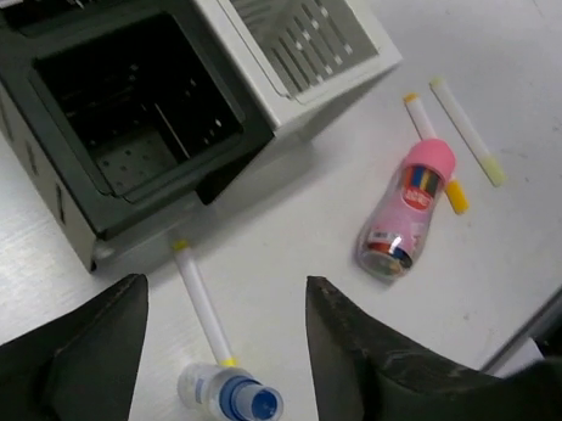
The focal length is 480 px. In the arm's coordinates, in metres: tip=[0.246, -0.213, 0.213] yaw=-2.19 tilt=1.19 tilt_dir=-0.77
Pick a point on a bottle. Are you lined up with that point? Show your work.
Bottle: pixel (392, 237)
Where the gripper would land if it went straight down: (134, 332)
Gap right in the picture ~ 0.185 m
Gap up in the picture ~ 0.073 m
Picture right, in the arm's axes = (cos(yaw), sin(yaw)) = (cos(-2.19), sin(-2.19)) = (-0.580, -0.814)
Picture up, in the arm's axes = (-sin(yaw), cos(yaw)) = (0.814, -0.580)
Move = gap right * picture right + gap up * picture up = 0.185 * (-0.580, -0.814) + 0.073 * (0.814, -0.580) = (-0.048, -0.193) m
New position = tip + move = (0.246, -0.213) + (-0.048, -0.193) = (0.198, -0.406) m
Distance to move = sqrt((-0.048)**2 + (-0.193)**2) = 0.199 m
Lined up (within 0.02 m)? 0.199 >= 0.02, so no
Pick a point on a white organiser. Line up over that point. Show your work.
White organiser: pixel (281, 4)
Where the gripper would land if it went straight down: (134, 332)
Gap right in the picture ~ 0.072 m
Gap up in the picture ~ 0.216 m
Picture right, in the arm's axes = (cos(yaw), sin(yaw)) = (cos(-2.19), sin(-2.19)) = (-0.580, -0.814)
Picture up, in the arm's axes = (-sin(yaw), cos(yaw)) = (0.814, -0.580)
Move = gap right * picture right + gap up * picture up = 0.072 * (-0.580, -0.814) + 0.216 * (0.814, -0.580) = (0.134, -0.184) m
New position = tip + move = (0.246, -0.213) + (0.134, -0.184) = (0.380, -0.397) m
Distance to move = sqrt(0.134**2 + (-0.184)**2) = 0.228 m
Already lined up (within 0.02 m)? 0.228 >= 0.02, so no
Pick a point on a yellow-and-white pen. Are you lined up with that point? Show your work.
Yellow-and-white pen: pixel (414, 104)
Where the gripper would land if it went straight down: (134, 332)
Gap right in the picture ~ 0.247 m
Gap up in the picture ~ 0.220 m
Picture right, in the arm's axes = (cos(yaw), sin(yaw)) = (cos(-2.19), sin(-2.19)) = (-0.580, -0.814)
Picture up, in the arm's axes = (-sin(yaw), cos(yaw)) = (0.814, -0.580)
Move = gap right * picture right + gap up * picture up = 0.247 * (-0.580, -0.814) + 0.220 * (0.814, -0.580) = (0.036, -0.329) m
New position = tip + move = (0.246, -0.213) + (0.036, -0.329) = (0.282, -0.542) m
Distance to move = sqrt(0.036**2 + (-0.329)**2) = 0.331 m
Lined up (within 0.02 m)? 0.331 >= 0.02, so no
